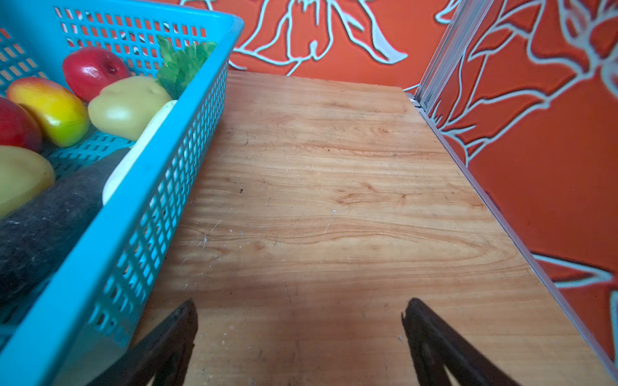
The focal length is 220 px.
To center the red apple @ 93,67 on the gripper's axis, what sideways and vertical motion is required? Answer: Left 8.7 inches, up 3.5 inches.
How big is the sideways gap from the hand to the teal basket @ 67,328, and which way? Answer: Left 2.4 inches.
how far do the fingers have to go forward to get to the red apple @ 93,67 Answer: Approximately 7.9 inches.
